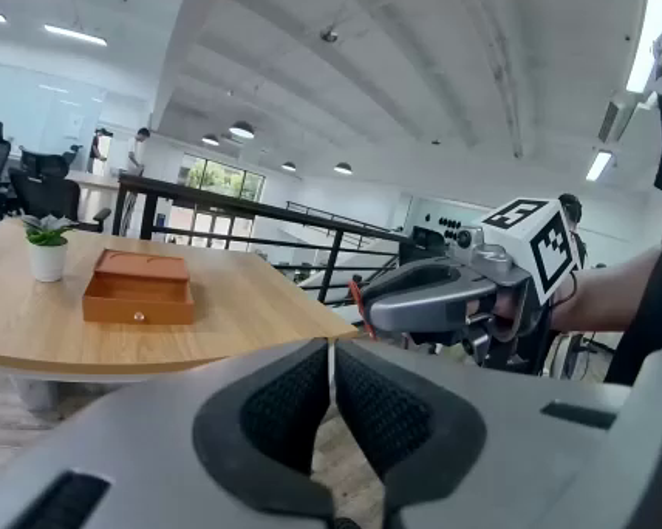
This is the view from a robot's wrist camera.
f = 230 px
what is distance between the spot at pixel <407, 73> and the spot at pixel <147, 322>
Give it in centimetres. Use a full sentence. The real-world distance between the spot at pixel <407, 73> and the spot at pixel <147, 322> is approximately 441 cm.
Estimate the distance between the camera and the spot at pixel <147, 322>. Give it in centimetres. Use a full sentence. The image puts the spot at pixel <147, 322> at a depth of 44 cm.
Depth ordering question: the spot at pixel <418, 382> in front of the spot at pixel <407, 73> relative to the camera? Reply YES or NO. YES
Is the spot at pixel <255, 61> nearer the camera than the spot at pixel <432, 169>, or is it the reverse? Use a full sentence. When the spot at pixel <255, 61> and the spot at pixel <432, 169> are compared by distance to the camera, the closer is the spot at pixel <255, 61>.
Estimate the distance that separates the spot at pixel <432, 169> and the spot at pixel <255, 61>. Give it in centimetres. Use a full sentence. The direct distance between the spot at pixel <432, 169> and the spot at pixel <255, 61> works out to 480 cm.
